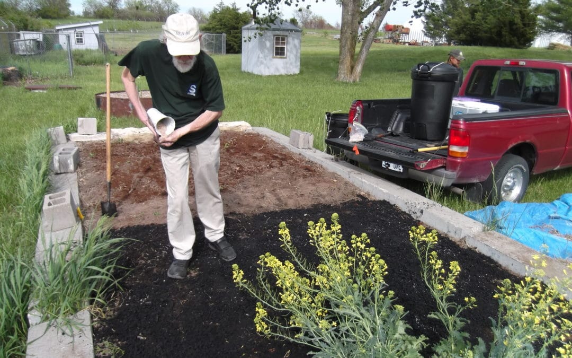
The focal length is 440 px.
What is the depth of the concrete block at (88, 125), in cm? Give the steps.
Edge pixels: (77, 126), (97, 126)
Physical size ≈ 33.3 cm
Apparent size = 97 - 77 = 20 px
Distance = focal length × physical size / apparent size = 440 × 33.3 / 20 = 732.6 cm
